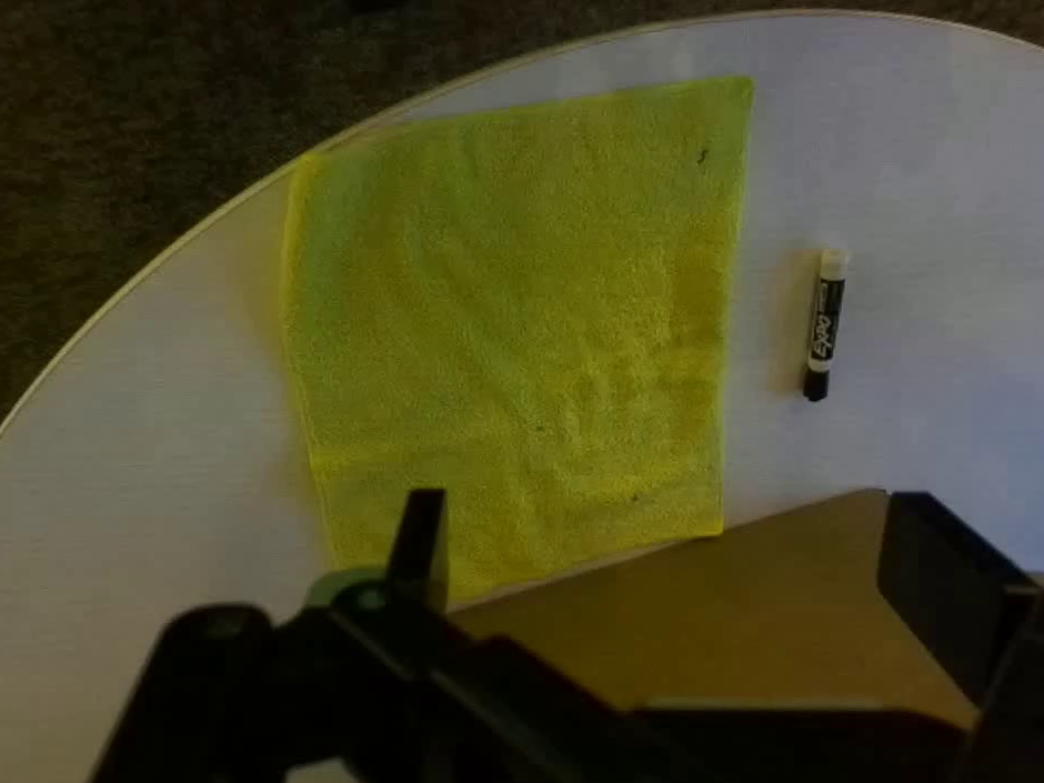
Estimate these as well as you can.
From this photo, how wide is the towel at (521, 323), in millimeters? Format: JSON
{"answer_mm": 307}
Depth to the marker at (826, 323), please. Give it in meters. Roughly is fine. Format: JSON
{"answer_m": 0.60}
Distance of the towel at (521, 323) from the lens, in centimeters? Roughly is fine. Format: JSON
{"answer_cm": 55}
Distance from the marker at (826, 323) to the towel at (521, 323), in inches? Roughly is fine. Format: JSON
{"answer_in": 9}
